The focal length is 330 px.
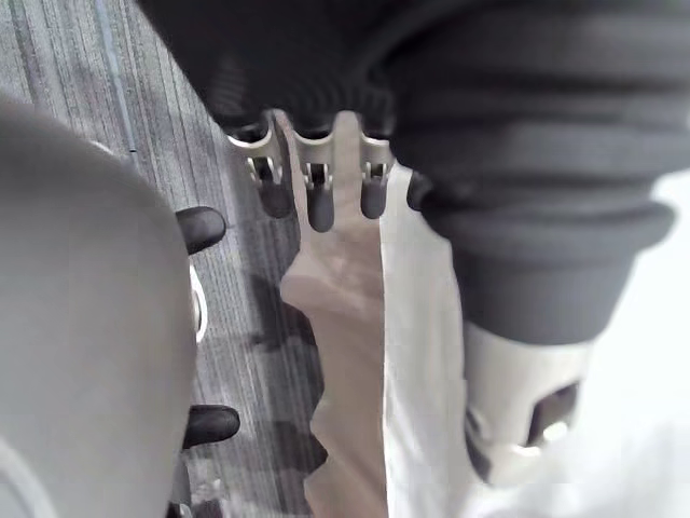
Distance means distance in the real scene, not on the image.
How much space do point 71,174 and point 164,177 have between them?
1.737 ft

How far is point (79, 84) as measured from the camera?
19.50 inches

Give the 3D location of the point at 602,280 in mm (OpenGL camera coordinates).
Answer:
(39, -2, -53)

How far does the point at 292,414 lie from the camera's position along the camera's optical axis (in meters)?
0.683

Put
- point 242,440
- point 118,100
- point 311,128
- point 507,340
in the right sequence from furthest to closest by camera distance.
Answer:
point 242,440 > point 118,100 > point 311,128 > point 507,340

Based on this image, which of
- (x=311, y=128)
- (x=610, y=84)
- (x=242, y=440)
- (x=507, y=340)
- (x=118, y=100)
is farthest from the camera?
(x=242, y=440)

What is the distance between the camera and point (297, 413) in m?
0.685

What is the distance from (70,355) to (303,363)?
64.8 centimetres

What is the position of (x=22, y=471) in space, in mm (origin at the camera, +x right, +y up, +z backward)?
(-51, -31, -49)

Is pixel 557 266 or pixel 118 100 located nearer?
pixel 557 266

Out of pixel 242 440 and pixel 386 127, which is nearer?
pixel 386 127

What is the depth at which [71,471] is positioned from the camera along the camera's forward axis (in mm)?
55

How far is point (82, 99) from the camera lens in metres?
0.500

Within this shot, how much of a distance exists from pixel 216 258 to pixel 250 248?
63 millimetres

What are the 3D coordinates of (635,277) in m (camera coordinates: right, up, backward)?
(0.104, -0.004, -0.122)

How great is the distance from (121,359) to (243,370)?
61.8cm

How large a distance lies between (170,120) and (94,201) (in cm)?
54.1

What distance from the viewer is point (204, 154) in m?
0.561

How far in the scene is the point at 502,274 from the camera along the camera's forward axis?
0.180 feet

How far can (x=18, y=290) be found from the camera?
0.199ft

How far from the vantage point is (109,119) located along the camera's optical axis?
51.2 cm

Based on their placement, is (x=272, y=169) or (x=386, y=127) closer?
(x=386, y=127)

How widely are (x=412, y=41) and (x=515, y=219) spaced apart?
31 millimetres
